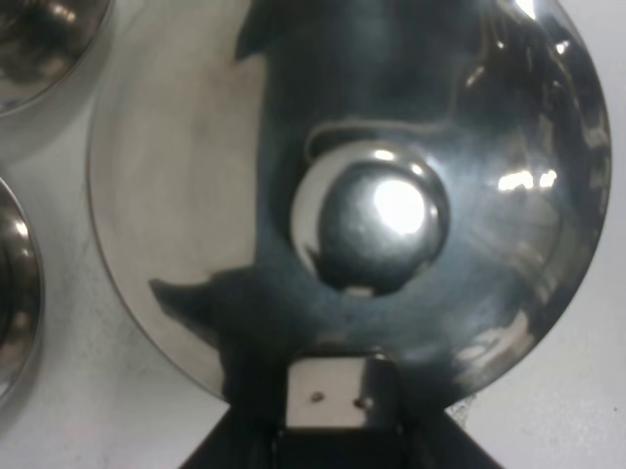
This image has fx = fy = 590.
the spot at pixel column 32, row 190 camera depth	19 cm.
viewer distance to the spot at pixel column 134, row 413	18 cm.
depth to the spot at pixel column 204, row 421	18 cm.
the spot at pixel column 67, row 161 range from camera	19 cm.
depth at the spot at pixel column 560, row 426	18 cm.
